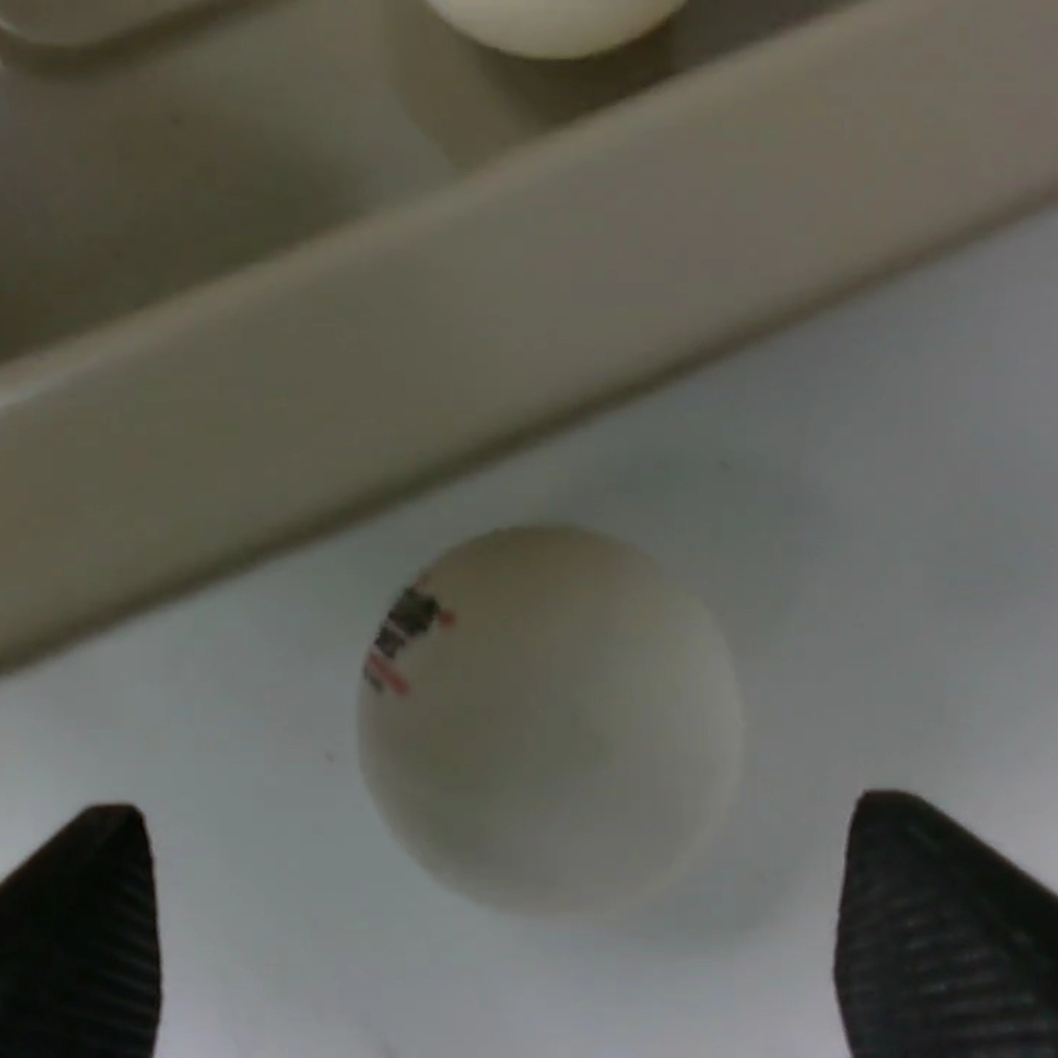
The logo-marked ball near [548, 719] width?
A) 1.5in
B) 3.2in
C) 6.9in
A) 1.5in
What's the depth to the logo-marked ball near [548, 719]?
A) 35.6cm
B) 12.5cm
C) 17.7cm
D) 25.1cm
B) 12.5cm
